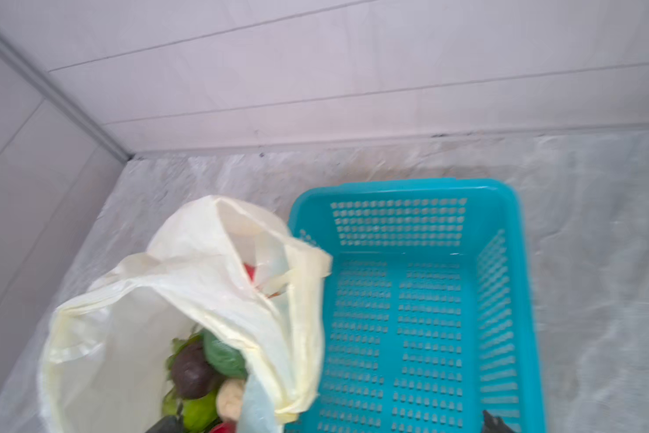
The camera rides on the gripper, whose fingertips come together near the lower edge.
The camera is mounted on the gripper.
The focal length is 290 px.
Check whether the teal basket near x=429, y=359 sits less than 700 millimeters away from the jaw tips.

Yes

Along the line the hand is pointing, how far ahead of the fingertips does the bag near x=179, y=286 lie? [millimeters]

117 millimeters

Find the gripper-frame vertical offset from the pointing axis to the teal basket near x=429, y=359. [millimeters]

Down: 179 millimeters

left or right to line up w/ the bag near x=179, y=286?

Left

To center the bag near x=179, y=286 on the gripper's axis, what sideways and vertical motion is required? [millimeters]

Left: 113 millimeters, down: 25 millimeters

